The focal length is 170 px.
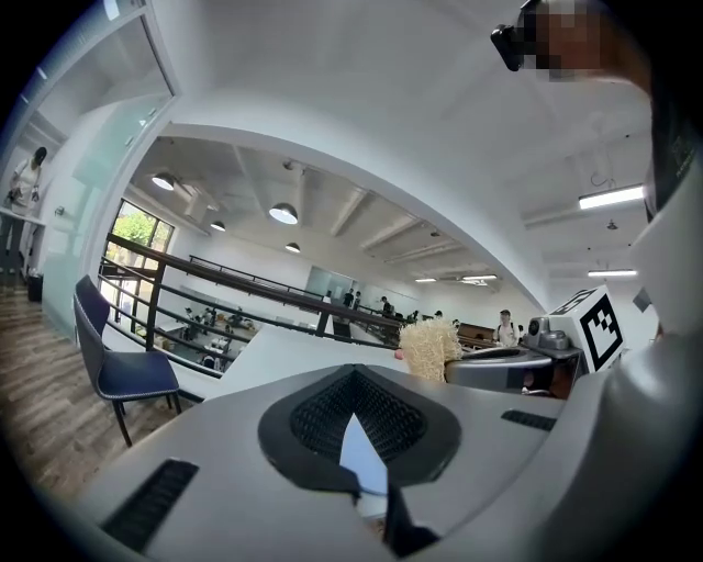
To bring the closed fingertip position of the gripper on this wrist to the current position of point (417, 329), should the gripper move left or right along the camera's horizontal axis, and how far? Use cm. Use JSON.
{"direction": "right", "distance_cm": 6.0}

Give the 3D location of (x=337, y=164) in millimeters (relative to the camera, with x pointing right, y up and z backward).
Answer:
(-123, 1059, -1300)

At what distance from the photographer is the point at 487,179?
6.262ft

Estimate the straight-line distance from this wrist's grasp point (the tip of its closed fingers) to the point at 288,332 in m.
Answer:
0.996

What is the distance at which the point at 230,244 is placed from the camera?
5.225 metres

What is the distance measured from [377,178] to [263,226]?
5.548 metres

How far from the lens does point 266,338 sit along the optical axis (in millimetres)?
752

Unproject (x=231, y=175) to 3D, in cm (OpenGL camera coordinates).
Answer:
(-339.2, 301.9, -357.7)

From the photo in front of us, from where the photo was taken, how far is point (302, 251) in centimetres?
589.7

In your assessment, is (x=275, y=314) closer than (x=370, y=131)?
No

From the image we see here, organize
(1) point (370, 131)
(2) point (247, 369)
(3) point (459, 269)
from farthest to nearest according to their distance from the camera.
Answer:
1. (3) point (459, 269)
2. (1) point (370, 131)
3. (2) point (247, 369)

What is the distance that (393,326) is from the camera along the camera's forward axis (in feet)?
4.598

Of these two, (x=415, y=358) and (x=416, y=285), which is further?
(x=416, y=285)

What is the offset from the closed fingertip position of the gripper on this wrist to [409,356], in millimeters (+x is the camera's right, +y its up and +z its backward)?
(52, -24, -48)

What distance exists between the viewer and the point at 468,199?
1.773 m

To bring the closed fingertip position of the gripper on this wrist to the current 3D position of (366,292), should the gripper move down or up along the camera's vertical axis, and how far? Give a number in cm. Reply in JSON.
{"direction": "down", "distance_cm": 37.0}

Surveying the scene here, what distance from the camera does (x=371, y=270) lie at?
21.483 ft

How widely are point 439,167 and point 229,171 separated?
5.082 m

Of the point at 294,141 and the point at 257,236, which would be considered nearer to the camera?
the point at 294,141

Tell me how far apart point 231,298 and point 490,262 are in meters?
7.713

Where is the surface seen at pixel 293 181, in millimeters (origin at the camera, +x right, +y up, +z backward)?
(-1509, 2628, -3820)

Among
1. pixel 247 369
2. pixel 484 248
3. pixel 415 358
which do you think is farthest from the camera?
pixel 484 248

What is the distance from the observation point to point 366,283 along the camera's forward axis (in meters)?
6.442

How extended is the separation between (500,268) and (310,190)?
4.627 m

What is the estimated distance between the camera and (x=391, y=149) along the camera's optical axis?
1426mm

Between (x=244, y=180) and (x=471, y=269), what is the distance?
25.152 ft

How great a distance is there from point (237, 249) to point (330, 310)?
5.882 metres
